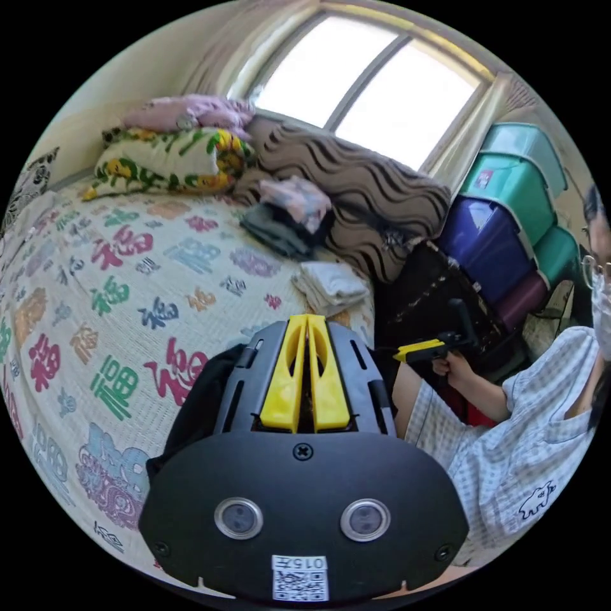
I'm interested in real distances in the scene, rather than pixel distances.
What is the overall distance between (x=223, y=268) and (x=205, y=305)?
0.162m

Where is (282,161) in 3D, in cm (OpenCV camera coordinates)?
(-14.1, -83.3, 78.1)

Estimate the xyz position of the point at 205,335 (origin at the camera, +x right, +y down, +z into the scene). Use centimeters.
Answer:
(-22.7, 5.3, 35.7)

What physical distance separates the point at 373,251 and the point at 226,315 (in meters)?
0.833

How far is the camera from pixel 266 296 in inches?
20.54

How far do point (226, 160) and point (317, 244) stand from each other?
77.5 cm

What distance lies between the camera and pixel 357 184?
0.769 m

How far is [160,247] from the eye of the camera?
17.02 inches

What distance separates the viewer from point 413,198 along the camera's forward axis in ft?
2.376

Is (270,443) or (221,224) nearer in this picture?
(270,443)

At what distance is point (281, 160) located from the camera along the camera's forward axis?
30.58 inches

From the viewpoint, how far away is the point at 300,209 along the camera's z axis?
2.106ft

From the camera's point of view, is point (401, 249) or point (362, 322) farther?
point (401, 249)

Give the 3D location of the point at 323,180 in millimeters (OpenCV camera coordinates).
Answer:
(81, -693, 792)

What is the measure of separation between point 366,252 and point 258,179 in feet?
2.476

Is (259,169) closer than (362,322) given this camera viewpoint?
No

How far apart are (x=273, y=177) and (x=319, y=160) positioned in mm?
274

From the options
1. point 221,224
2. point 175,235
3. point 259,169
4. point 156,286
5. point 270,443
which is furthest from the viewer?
point 259,169

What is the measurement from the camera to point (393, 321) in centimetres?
81.0

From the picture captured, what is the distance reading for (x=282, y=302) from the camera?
1.760 ft

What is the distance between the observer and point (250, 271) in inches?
21.92

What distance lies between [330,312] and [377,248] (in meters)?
0.575

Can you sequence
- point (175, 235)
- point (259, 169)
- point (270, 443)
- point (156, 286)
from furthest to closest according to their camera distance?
1. point (259, 169)
2. point (175, 235)
3. point (156, 286)
4. point (270, 443)
